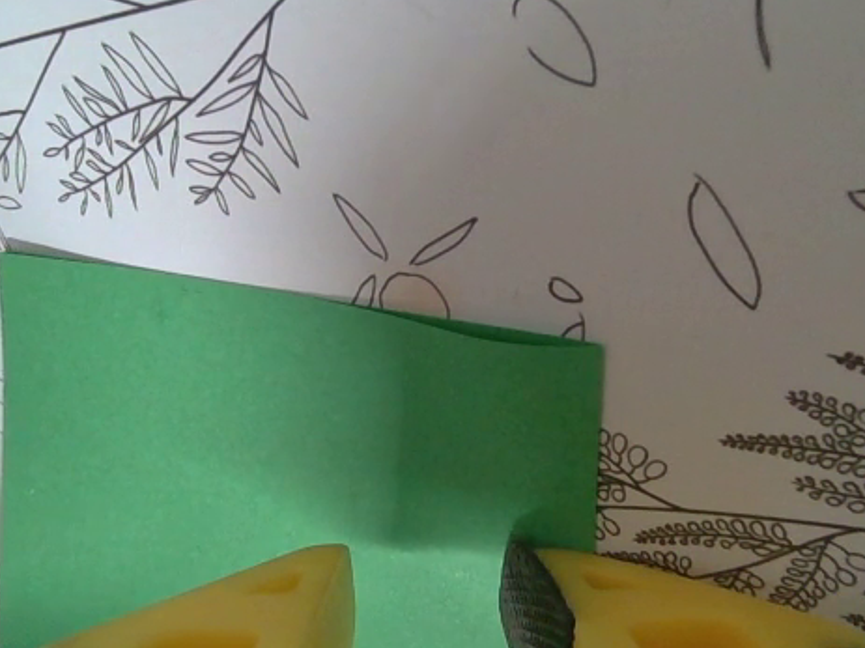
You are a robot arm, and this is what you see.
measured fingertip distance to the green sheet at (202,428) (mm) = 42
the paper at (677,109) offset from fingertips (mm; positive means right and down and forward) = (+20, -59, -4)
